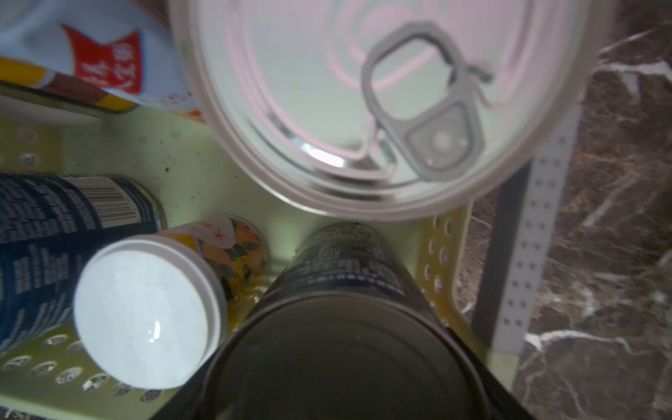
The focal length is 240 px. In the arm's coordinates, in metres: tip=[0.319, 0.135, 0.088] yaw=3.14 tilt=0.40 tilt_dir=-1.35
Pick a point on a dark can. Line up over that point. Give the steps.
Dark can: pixel (64, 215)
Spot straight below the gripper: (344, 277)
Error right in the image ≈ -0.136 m
Error up in the image ≈ 0.046 m
Image right, in the arm's axes = (cos(yaw), sin(yaw)) = (cos(3.14), sin(3.14)) = (-1.000, 0.002)
Image up, in the arm's axes = (-sin(yaw), cos(yaw)) = (-0.002, -1.000)
Move = error right * image right + error up * image up = -0.136 * (-1.000, 0.002) + 0.046 * (-0.002, -1.000) = (0.136, -0.046) m
New position = tip + move = (0.319, 0.135) + (0.136, -0.046) = (0.455, 0.089) m
Length of the move = sqrt(0.136^2 + (-0.046)^2) = 0.144 m
Lined up to begin with (within 0.02 m)? 0.144 >= 0.02, so no
